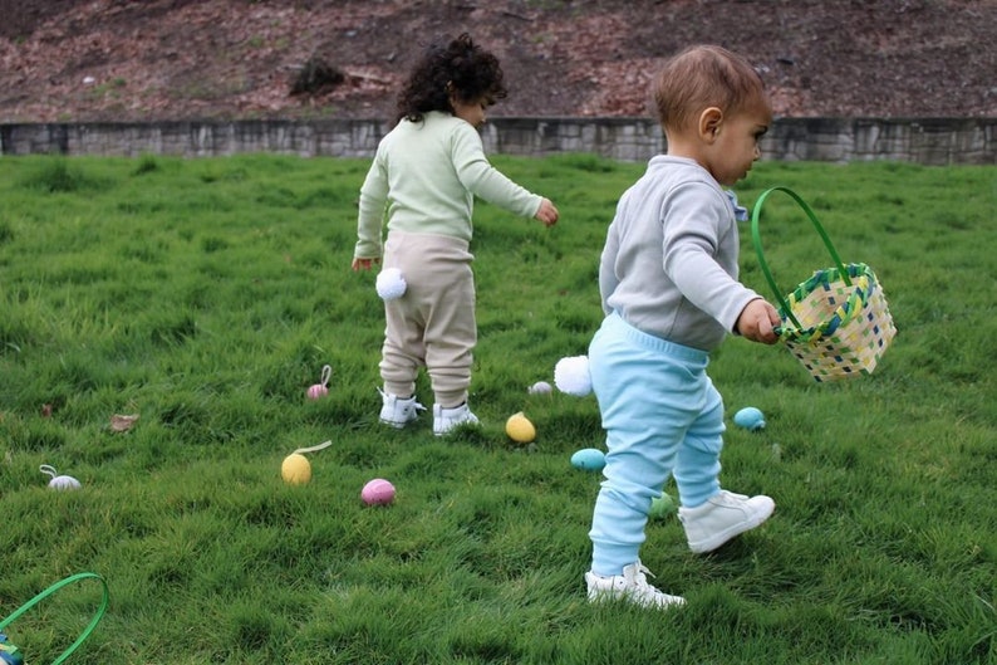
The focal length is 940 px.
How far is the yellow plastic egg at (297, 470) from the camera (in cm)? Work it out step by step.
Edge pixels: (295, 452), (295, 484)
True size ~ 11.7 cm
Size in the image = 484 - 452 = 32 px
Distance from the camera = focal length * true size / size in the image = 940 * 11.7 / 32 = 343.7 cm
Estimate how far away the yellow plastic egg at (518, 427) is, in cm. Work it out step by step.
Edge pixels: (520, 411), (520, 443)
True size ~ 13.5 cm
Size in the image = 443 - 411 = 32 px
Distance from the camera = focal length * true size / size in the image = 940 * 13.5 / 32 = 396.6 cm
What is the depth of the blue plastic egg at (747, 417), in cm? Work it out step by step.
Edge pixels: (733, 419), (765, 419)
True size ~ 14.0 cm
Size in the image = 765 - 733 = 32 px
Distance from the camera = focal length * true size / size in the image = 940 * 14.0 / 32 = 411.2 cm
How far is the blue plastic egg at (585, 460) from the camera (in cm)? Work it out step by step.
Edge pixels: (570, 459), (605, 459)
True size ~ 13.4 cm
Size in the image = 605 - 570 = 35 px
Distance from the camera = focal length * true size / size in the image = 940 * 13.4 / 35 = 359.9 cm
